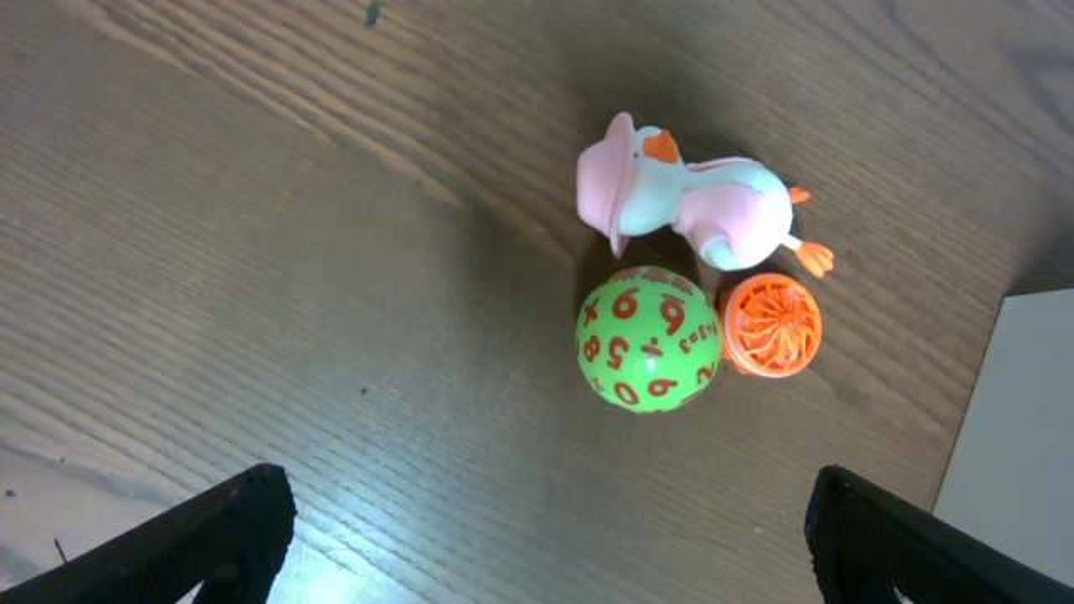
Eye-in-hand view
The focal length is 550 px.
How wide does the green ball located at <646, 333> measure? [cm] Somewhere near 6 cm.
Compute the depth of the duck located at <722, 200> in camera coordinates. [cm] I'd estimate 25 cm.
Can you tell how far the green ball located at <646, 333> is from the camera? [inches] The camera is 9 in from the green ball located at <646, 333>.
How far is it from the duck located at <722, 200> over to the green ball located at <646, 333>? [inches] Around 3 in.
